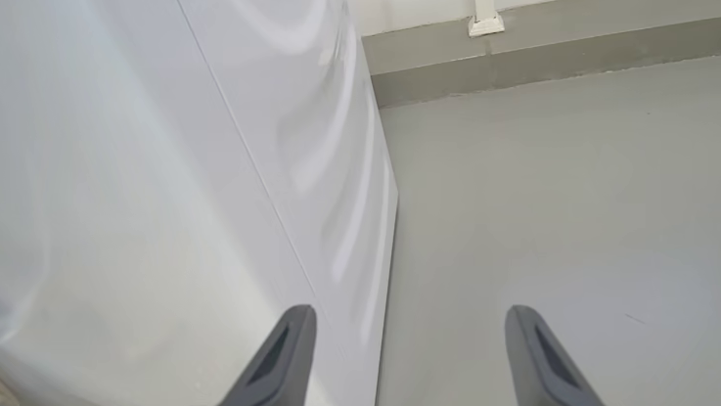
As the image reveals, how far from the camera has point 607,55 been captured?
847 mm

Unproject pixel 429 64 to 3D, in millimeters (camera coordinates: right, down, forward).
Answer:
(131, -256, 902)

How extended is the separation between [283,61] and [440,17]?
74.5 centimetres

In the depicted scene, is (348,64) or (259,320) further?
(348,64)

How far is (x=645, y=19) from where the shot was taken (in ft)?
2.761

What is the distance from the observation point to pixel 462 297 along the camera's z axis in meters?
0.546

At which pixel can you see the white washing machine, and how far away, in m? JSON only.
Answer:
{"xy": [160, 136], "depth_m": 0.217}

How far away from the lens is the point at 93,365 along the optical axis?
13.60 inches

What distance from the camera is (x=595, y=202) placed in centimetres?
61.0

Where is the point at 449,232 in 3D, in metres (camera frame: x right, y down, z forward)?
(0.122, 0.040, 0.640)

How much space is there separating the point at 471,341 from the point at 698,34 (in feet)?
2.357

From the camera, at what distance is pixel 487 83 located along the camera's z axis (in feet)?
2.971

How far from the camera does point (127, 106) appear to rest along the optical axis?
0.209 meters

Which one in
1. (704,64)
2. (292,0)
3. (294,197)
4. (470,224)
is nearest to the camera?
(294,197)

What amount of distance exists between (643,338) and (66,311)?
19.12 inches

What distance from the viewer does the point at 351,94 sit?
50.9cm

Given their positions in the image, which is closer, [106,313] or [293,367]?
[293,367]

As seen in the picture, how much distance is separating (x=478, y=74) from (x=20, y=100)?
0.800 meters
